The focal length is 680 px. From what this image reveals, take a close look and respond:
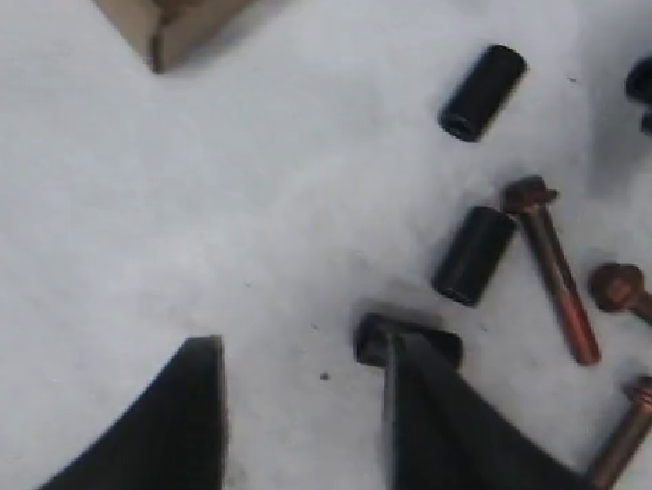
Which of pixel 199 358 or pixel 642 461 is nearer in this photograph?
pixel 199 358

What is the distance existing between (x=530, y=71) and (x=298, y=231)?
11.3 centimetres

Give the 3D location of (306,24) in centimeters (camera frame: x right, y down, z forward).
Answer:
(-0.7, -8.3, 25.0)

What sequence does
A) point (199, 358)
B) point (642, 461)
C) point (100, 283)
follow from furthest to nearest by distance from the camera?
point (642, 461) > point (100, 283) > point (199, 358)

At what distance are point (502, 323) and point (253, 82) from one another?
131 mm

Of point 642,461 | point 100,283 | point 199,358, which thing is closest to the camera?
point 199,358

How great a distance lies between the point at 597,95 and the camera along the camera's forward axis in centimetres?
27.8

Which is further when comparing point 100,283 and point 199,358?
point 100,283

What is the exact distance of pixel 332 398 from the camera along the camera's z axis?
0.823 ft

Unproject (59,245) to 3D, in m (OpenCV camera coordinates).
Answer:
(-0.091, 0.000, 0.229)

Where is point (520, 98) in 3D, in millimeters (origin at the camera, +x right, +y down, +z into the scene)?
(76, -58, 270)

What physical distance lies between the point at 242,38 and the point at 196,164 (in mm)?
50

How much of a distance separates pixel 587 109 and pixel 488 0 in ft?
0.19

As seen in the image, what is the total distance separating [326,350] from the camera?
0.25m

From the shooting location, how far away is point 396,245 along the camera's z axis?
258 mm

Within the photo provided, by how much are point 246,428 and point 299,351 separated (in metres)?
0.03

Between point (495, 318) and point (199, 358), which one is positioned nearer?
point (199, 358)

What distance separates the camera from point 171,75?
23.8cm

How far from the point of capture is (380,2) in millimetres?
257

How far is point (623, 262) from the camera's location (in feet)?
0.92

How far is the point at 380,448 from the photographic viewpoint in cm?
25.5

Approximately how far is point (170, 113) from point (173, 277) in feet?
0.19

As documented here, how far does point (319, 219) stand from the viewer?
250 millimetres
